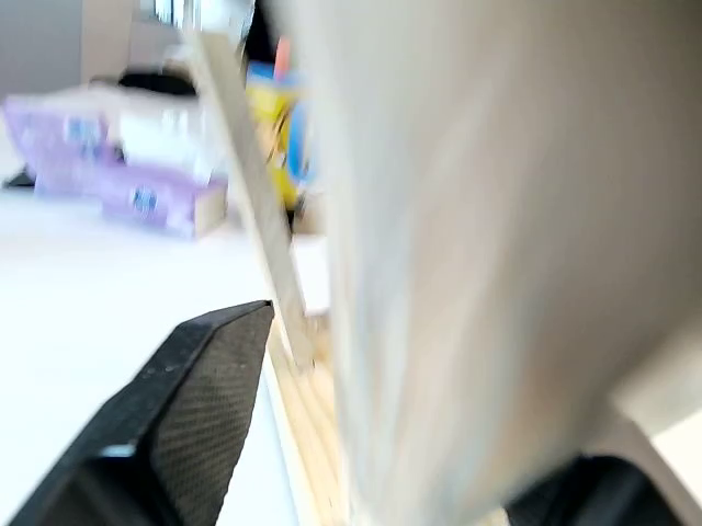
Operator: the depth at the spot at (228, 219)? Round it.
Robot: 20 inches
Operator: Between the spot at (282, 375) and the spot at (534, 331), which is nearer the lens?
Robot: the spot at (534, 331)
Operator: From the viewpoint of this shot, is the spot at (142, 140) under 40 inches away?
Robot: yes
Operator: how far the spot at (61, 256) from the spot at (240, 390)
Round it.
Robot: 15 inches
